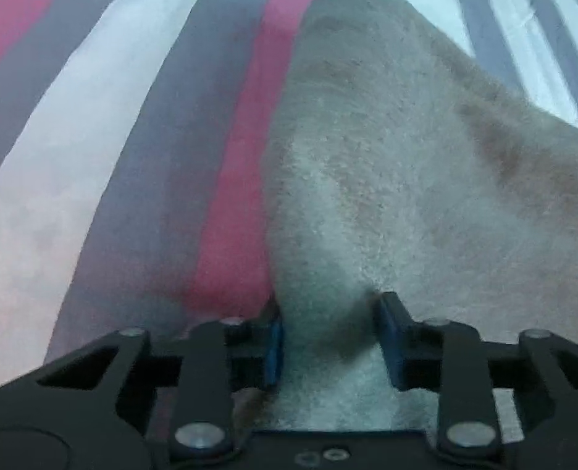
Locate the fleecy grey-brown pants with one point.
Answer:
(471,178)

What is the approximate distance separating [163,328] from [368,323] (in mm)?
76

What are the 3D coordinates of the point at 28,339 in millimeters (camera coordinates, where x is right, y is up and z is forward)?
(-98, -41, 151)

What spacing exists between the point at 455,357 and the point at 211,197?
0.140m

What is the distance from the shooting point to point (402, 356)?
102 millimetres

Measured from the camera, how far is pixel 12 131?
0.645 feet

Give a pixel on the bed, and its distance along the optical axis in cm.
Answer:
[100,97], 21.9 cm

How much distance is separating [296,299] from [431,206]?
2.97 inches

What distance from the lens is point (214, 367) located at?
0.085 meters

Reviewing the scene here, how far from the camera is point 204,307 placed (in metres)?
0.176

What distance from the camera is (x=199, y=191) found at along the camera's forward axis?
20.1 cm

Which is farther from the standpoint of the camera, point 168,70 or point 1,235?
point 168,70

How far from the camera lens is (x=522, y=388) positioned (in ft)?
0.276

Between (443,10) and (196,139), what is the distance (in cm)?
25.5

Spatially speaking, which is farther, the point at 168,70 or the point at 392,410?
the point at 168,70

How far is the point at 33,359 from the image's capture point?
0.148 m

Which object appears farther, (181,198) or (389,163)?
(181,198)

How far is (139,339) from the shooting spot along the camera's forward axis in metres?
0.095

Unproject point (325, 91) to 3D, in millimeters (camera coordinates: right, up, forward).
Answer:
(13, 54, 168)
